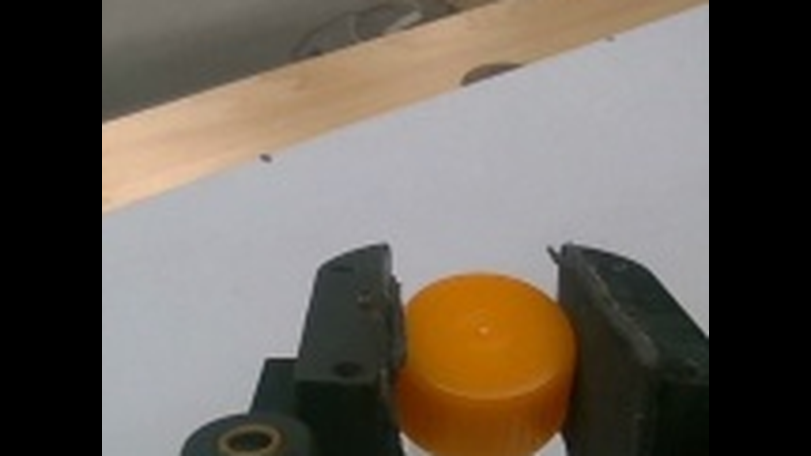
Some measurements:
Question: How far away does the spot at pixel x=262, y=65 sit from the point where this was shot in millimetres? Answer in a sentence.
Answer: Along the camera's viewing axis, the spot at pixel x=262, y=65 is 1899 mm out.

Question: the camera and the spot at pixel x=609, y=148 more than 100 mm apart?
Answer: Yes.

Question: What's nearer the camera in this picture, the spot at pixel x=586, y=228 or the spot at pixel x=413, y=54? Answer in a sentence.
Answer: Comparing the spot at pixel x=586, y=228 and the spot at pixel x=413, y=54, the smaller distance from the camera belongs to the spot at pixel x=586, y=228.

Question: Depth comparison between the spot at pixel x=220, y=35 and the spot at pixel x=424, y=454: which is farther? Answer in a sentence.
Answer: Comparing the spot at pixel x=220, y=35 with the spot at pixel x=424, y=454, the object at greater depth is the spot at pixel x=220, y=35.

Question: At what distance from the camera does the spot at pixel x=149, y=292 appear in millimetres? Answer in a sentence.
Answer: The distance from the camera to the spot at pixel x=149, y=292 is 287 mm.

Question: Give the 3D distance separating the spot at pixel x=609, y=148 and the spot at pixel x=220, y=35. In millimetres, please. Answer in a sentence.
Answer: The spot at pixel x=609, y=148 and the spot at pixel x=220, y=35 sit about 1807 mm from each other.

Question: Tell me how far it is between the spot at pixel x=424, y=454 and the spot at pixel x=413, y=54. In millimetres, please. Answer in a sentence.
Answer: The direct distance between the spot at pixel x=424, y=454 and the spot at pixel x=413, y=54 works out to 399 mm.

